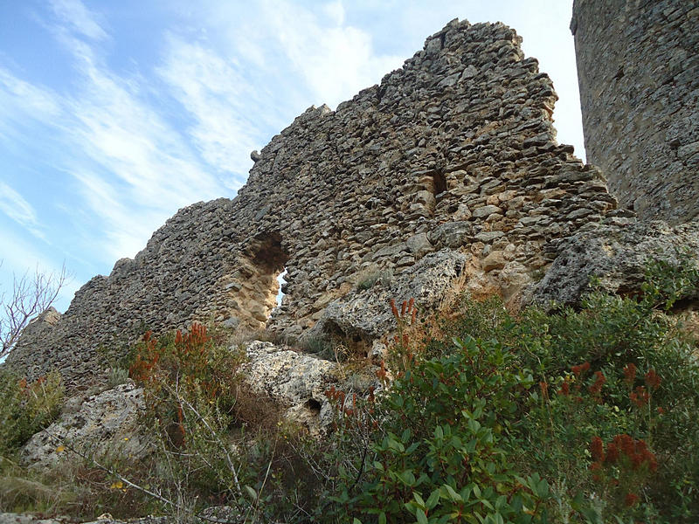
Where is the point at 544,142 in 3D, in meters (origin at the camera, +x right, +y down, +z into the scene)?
(2.21, -1.35, 4.76)

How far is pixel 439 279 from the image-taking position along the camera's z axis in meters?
4.07

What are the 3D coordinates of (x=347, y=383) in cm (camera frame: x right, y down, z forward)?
(-2, 102, 353)

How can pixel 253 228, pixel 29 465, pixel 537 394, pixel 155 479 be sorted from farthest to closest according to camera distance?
pixel 253 228
pixel 29 465
pixel 155 479
pixel 537 394

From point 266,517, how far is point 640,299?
2.79 meters

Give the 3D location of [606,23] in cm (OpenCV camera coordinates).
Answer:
(401, -372, 654)

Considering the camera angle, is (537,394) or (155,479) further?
(155,479)

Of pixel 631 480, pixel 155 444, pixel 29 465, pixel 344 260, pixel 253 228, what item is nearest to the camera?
pixel 631 480

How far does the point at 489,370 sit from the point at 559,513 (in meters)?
0.76

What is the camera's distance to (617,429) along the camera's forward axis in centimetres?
176

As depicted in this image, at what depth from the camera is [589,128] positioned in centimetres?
678

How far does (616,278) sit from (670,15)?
4803 millimetres

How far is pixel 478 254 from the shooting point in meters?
4.48

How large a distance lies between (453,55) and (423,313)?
4582 mm

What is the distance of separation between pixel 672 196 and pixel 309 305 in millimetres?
4684

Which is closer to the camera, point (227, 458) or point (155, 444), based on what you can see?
point (227, 458)

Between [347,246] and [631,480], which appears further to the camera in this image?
[347,246]

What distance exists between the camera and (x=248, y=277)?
7984 mm

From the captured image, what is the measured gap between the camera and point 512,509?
1.27 metres

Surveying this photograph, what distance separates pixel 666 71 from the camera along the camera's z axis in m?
5.38

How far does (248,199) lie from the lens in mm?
8609

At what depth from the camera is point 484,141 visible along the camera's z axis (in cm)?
529

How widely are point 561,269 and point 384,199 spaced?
10.1 ft
